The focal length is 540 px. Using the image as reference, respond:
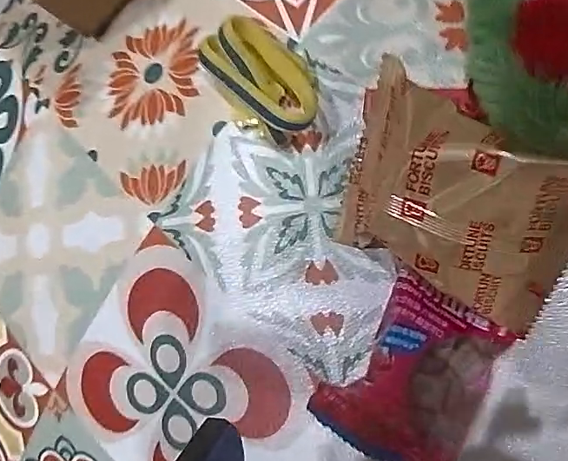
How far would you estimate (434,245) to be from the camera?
141mm

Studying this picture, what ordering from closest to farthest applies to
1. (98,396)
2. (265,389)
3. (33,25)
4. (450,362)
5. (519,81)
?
(519,81)
(450,362)
(265,389)
(98,396)
(33,25)

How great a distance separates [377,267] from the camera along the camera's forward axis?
186 mm

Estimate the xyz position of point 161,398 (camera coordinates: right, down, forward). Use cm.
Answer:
(-5.3, 6.6, 20.7)

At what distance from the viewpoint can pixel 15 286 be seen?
24.1cm

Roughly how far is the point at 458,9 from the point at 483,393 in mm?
146

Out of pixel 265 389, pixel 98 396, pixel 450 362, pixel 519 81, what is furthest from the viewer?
pixel 98 396

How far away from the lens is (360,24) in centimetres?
20.2

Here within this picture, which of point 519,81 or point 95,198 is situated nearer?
point 519,81

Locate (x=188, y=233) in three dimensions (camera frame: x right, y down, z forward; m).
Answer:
(-0.039, 0.001, 0.211)

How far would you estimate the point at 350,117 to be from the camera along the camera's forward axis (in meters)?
0.197

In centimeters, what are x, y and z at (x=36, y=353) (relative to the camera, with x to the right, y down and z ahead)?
(-12.2, 5.4, 23.2)

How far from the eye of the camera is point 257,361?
7.71 inches

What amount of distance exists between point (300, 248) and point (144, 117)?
0.094 metres

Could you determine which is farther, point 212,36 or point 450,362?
point 212,36

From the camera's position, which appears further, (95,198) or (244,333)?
(95,198)

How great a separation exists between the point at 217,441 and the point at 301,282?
9.4cm

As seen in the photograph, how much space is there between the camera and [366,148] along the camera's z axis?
0.170 metres

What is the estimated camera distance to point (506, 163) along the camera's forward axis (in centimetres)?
12.1

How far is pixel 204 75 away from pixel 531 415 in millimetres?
184

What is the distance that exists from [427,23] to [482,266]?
0.106m

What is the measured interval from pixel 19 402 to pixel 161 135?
0.145m

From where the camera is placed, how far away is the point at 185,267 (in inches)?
8.27
